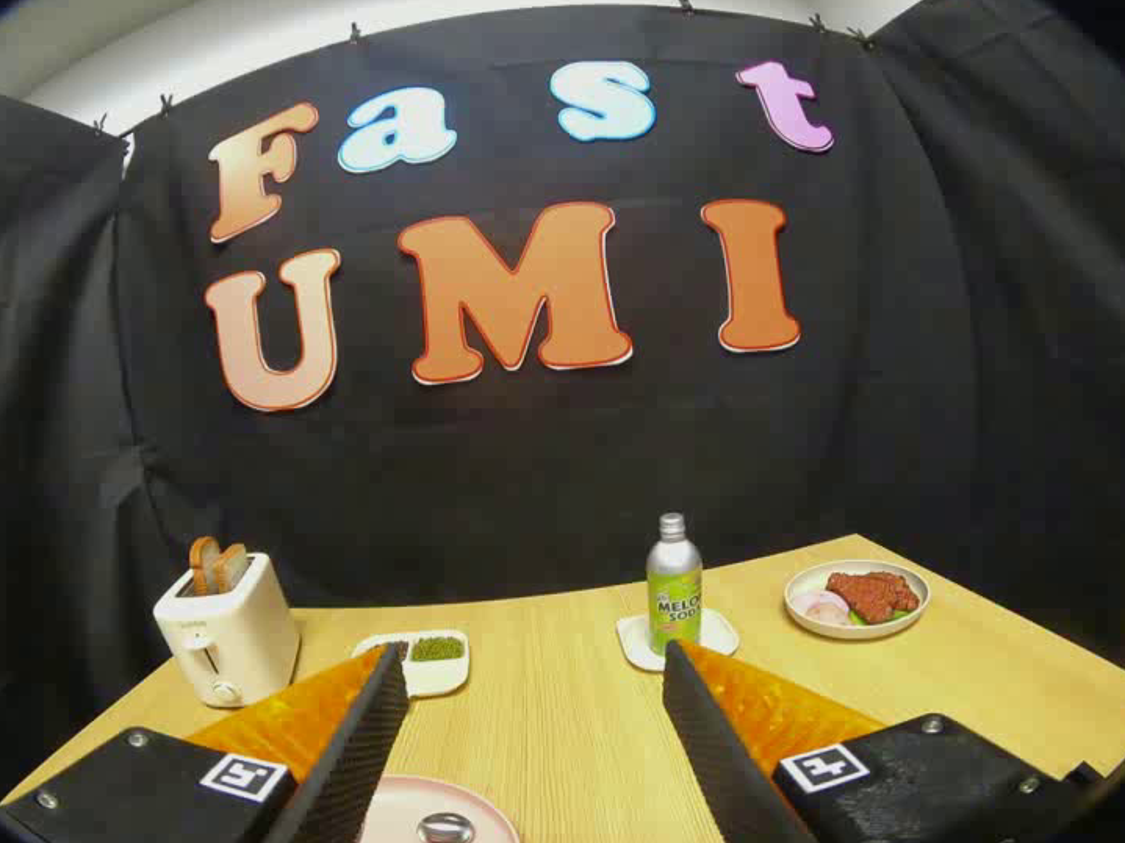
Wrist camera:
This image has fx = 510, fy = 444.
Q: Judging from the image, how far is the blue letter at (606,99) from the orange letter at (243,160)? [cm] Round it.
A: 70 cm
